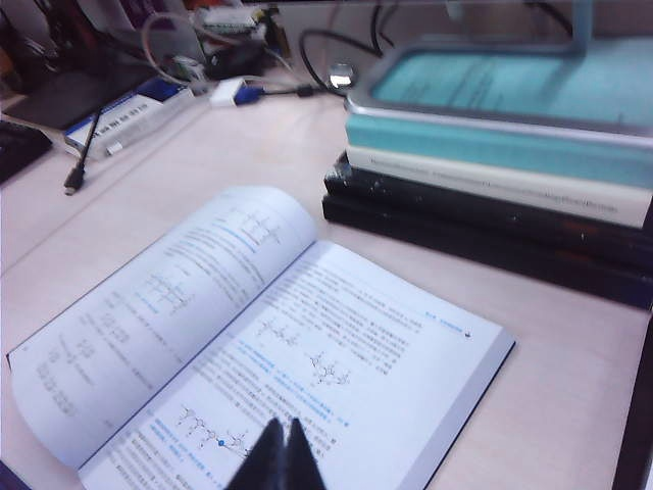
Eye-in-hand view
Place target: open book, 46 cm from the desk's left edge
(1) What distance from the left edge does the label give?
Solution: 46 cm
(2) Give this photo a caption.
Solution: An open book with printed diagrams lies on a pale desk beside a stack of books.
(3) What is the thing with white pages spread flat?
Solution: It is an open book with text and small diagrams.
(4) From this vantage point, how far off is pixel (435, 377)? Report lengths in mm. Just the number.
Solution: 324
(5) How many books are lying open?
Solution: One
